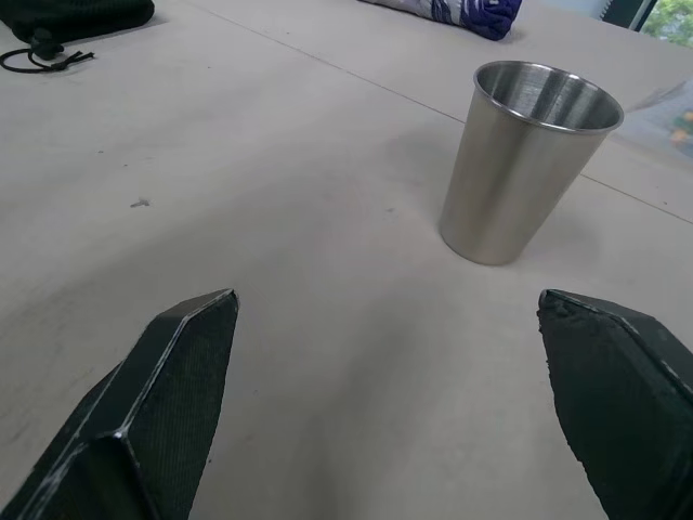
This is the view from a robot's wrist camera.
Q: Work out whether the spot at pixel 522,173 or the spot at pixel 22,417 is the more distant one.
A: spot at pixel 522,173
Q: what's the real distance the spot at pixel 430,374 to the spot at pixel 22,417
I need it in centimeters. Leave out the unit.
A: 13.7
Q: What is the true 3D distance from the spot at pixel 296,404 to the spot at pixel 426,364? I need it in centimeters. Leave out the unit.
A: 5.2
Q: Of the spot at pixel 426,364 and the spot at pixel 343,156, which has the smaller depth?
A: spot at pixel 426,364
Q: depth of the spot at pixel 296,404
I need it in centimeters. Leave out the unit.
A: 14.3
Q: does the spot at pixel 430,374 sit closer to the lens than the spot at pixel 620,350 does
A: no
